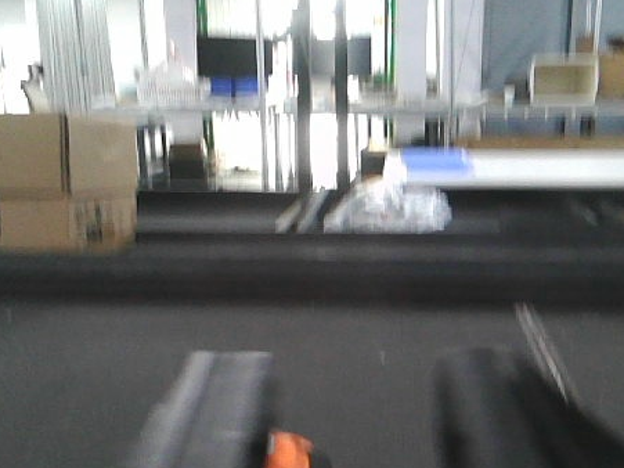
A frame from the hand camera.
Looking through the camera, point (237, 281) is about 1.040 metres away.
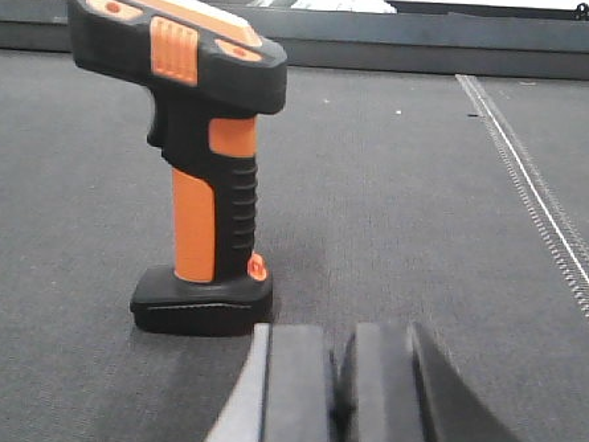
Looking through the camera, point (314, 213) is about 0.520 metres away.
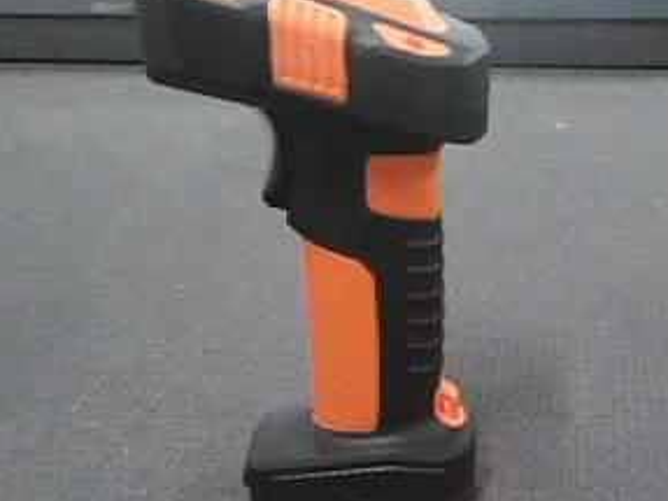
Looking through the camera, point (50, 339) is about 0.532 metres away.
